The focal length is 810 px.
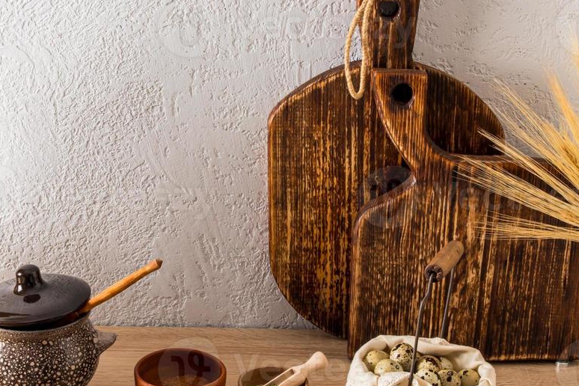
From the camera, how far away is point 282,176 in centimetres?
92

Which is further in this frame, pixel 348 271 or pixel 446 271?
pixel 348 271

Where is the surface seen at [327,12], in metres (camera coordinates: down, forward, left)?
(-0.20, 0.91, -0.04)

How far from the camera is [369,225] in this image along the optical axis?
0.88m

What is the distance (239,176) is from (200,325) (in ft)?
0.67

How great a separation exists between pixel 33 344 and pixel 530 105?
0.61 m

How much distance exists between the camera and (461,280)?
90cm

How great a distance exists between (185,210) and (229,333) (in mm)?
162

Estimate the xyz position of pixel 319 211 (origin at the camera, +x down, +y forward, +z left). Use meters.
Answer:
(0.02, 0.93, -0.03)

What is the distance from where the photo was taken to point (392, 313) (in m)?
0.91

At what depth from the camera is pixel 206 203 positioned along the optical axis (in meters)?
0.97

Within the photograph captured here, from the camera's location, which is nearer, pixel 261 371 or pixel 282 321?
pixel 261 371

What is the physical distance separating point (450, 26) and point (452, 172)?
0.17 metres

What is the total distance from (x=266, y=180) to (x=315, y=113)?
115 mm

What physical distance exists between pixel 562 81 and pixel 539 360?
32 cm

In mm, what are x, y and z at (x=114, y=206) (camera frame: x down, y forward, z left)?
(17, 970, 211)

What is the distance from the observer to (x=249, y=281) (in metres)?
1.01

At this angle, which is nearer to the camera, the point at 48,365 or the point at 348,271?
the point at 48,365

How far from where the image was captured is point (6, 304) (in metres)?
0.74

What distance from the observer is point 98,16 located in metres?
0.90

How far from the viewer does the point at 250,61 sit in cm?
93
